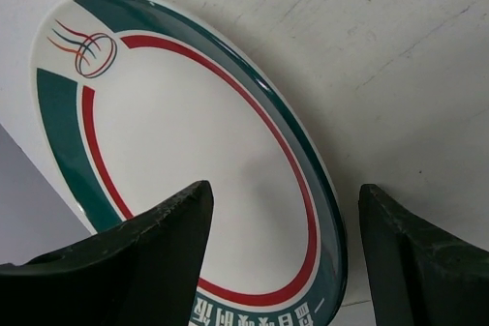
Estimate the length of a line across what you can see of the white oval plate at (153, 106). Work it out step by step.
Real size ≈ 18.3 cm
Edge pixels: (45, 19), (335, 312)
Apparent size = √((335 - 45)² + (312 - 19)²) = 412 px
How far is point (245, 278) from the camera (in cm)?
21.9
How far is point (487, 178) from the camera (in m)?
0.127
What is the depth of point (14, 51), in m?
0.246
